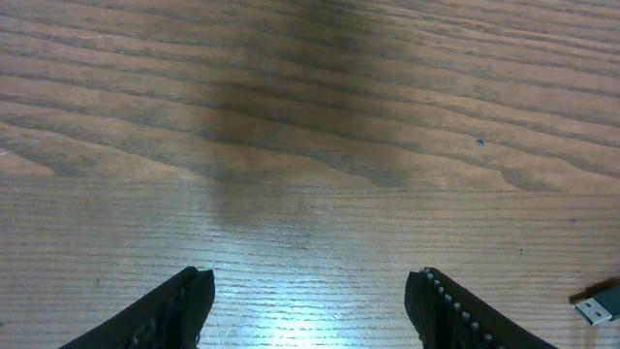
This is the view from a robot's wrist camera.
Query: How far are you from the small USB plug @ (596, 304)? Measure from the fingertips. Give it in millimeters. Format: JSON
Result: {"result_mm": 202}
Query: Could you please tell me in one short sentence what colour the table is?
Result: The table is brown.
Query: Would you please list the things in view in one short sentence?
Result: I can see a wooden surface, the two dark fingers of a gripper, and part of a dark object with a silver USB plug at the right edge.
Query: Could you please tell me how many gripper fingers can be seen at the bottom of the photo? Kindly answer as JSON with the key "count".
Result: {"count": 2}
